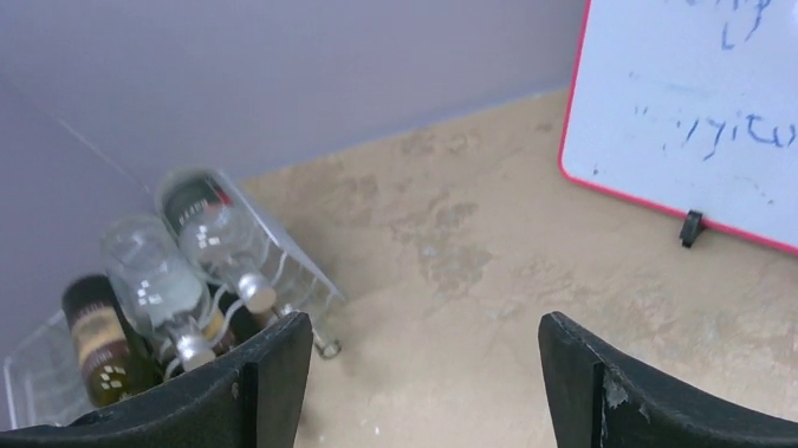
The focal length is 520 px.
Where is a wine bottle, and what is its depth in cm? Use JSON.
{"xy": [116, 363], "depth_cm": 54.2}
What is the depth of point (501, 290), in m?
0.60
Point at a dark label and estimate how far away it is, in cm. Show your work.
Location: (196, 192)
Endpoints: (164, 215), (219, 185)
Size in the image = √((219 − 164)² + (215 − 185)²) = 63 px
Real size ≈ 7.3 cm
Distance from the camera = focal length × real size / size in the image = 520 × 7.3 / 63 = 60.3 cm
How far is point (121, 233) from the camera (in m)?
0.64
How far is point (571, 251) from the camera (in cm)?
59.5
